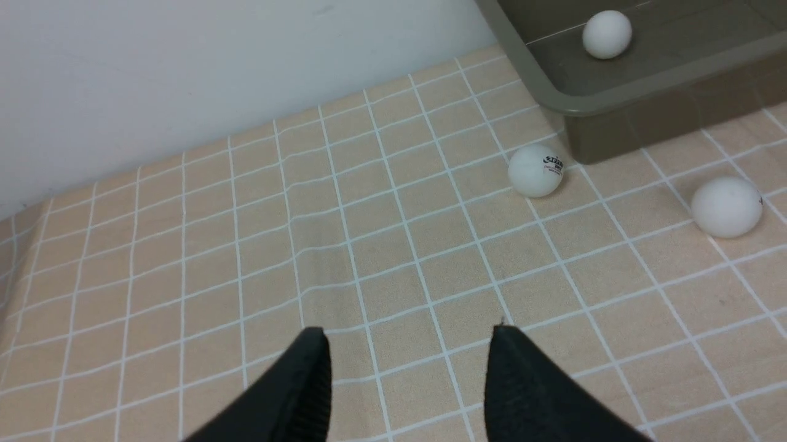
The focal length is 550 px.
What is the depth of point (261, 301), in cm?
42.3
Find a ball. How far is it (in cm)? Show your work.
Location: (725, 200)
Endpoints: (713, 179), (740, 234)
Size in the image = √((740 - 713)² + (234 - 179)²) = 61 px
Actual size ≈ 3.8 cm
Distance from the camera = focal length × actual size / size in the image = 550 × 3.8 / 61 = 34.3 cm
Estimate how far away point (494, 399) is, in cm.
10.9
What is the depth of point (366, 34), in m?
0.520
